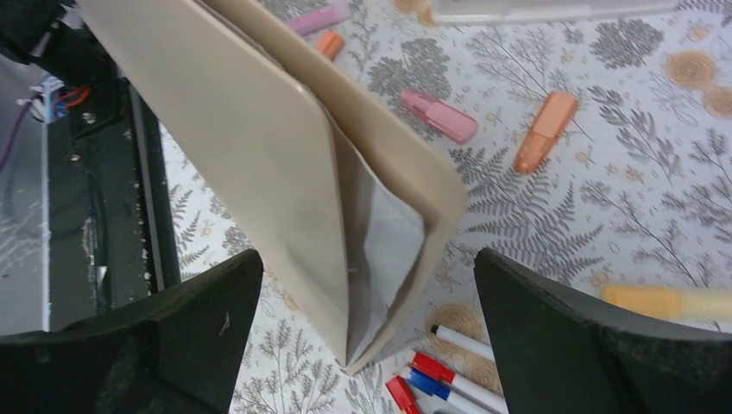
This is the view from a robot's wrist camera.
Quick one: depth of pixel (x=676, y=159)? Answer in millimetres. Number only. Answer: 310
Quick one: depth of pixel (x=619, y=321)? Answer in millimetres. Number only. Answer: 75
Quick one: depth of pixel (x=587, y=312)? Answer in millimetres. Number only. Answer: 82
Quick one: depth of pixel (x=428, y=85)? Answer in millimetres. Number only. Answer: 388
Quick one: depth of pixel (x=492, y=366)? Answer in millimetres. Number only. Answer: 290
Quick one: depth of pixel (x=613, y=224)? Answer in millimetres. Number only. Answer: 304
